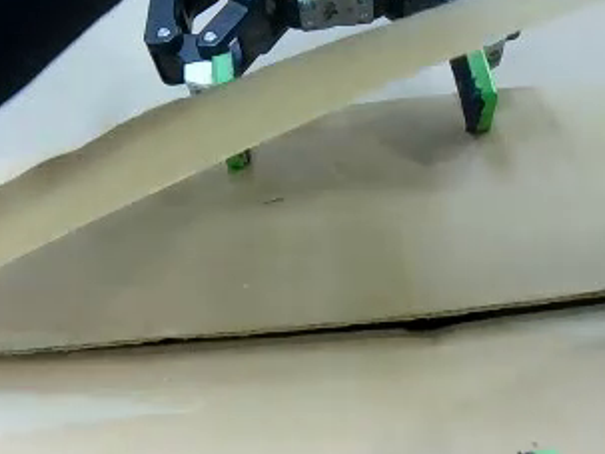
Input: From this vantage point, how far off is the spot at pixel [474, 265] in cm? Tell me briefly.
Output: The camera sees the spot at pixel [474, 265] at a depth of 21.6cm.
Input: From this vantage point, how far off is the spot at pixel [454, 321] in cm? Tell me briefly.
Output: The camera sees the spot at pixel [454, 321] at a depth of 20.5cm.
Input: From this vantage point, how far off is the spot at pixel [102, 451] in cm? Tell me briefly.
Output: The camera sees the spot at pixel [102, 451] at a depth of 18.0cm.
